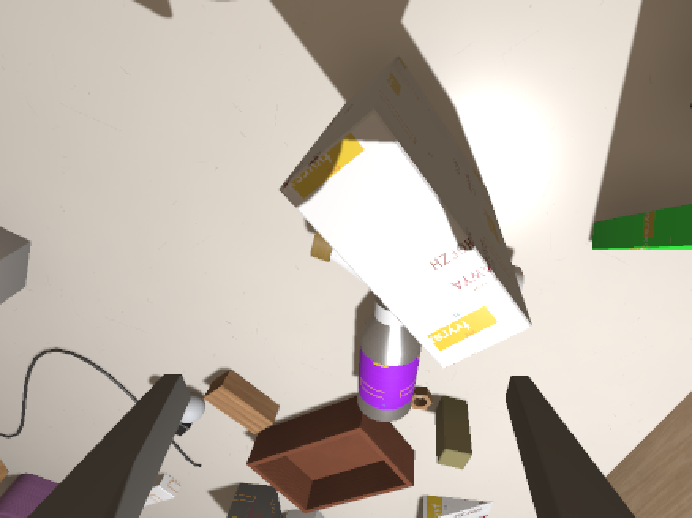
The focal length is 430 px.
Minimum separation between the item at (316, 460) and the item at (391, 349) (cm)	2
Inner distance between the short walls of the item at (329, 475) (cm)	12
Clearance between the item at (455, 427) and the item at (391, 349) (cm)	3
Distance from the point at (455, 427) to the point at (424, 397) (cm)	4
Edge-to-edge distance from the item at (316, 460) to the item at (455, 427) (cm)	5
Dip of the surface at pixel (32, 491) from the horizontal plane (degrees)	90
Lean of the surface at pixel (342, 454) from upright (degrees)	90
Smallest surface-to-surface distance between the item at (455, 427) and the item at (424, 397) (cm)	1
